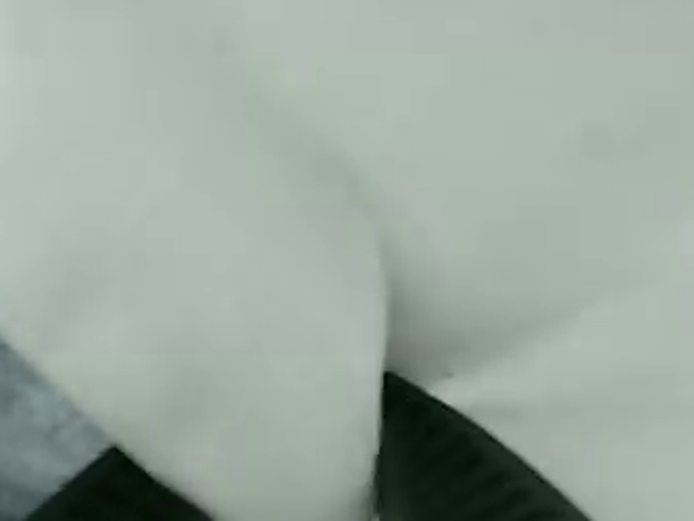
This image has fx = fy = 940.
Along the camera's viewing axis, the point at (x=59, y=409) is 0.118 meters out.
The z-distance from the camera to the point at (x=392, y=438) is 0.110 meters.
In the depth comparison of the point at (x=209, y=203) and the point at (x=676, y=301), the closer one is the point at (x=209, y=203).
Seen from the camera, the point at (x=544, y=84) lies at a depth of 0.098 meters.
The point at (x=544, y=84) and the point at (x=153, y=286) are 0.046 meters apart.
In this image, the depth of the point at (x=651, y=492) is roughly 0.134 meters.
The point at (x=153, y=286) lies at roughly 0.098 meters from the camera.
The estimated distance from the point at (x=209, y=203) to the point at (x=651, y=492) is 0.079 meters.
